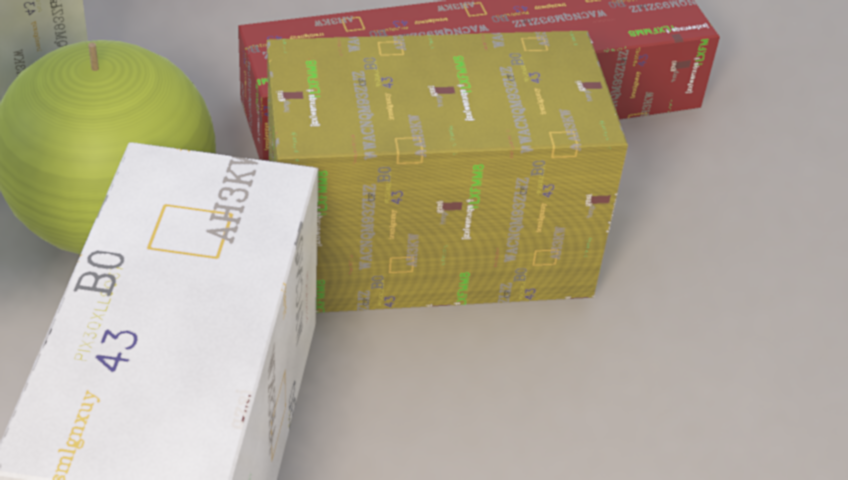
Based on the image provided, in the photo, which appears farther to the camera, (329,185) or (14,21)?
(14,21)

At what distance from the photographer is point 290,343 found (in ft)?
1.425

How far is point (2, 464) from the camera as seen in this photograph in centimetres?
35.4

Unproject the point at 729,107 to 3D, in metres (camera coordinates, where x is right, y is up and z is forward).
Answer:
(0.131, 0.057, 0.598)

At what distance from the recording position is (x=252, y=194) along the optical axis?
43.0cm

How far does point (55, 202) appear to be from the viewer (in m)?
0.468

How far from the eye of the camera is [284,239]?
1.369 feet

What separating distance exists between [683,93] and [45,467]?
0.332 meters

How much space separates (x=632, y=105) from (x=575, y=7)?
0.047 meters

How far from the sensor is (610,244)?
534 millimetres

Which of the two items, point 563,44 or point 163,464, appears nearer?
point 163,464

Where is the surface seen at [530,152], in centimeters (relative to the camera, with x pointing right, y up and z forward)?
(3.5, 2.9, 45.6)

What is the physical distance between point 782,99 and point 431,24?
0.161 m

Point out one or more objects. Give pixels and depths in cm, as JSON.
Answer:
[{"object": "box", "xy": [450, 164], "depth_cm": 45.5}]

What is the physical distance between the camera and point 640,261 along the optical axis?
52.9 cm

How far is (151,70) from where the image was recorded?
481 mm

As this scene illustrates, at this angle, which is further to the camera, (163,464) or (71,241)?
(71,241)

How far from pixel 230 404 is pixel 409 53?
164 millimetres
